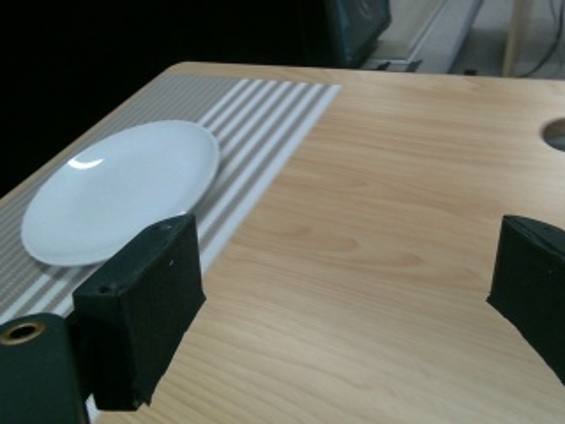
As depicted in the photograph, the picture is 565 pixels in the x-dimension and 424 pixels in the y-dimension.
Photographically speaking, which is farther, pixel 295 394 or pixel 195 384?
pixel 195 384

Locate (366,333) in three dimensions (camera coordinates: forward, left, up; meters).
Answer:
(0.240, -0.054, -0.077)

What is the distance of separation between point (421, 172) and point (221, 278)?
7.37 inches

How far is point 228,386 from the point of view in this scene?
9.54 inches

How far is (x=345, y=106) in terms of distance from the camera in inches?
16.40

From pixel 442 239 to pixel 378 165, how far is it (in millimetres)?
98

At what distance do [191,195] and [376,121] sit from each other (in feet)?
0.652

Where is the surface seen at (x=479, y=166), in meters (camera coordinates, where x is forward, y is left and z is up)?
(0.306, -0.164, 0.038)

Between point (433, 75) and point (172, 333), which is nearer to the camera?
point (172, 333)

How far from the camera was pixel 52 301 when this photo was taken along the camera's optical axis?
333mm

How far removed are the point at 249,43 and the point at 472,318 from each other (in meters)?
1.415

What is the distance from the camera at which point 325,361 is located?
0.235 metres

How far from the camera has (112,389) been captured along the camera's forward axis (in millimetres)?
69

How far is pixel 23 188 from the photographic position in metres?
0.475

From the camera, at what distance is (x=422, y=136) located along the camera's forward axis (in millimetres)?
350

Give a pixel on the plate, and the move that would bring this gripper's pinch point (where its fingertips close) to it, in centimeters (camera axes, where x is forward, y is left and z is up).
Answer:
(119, 189), offset (30.5, 18.8, 3.0)

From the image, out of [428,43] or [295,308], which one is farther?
[428,43]

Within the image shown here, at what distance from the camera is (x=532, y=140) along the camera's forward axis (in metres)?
0.310
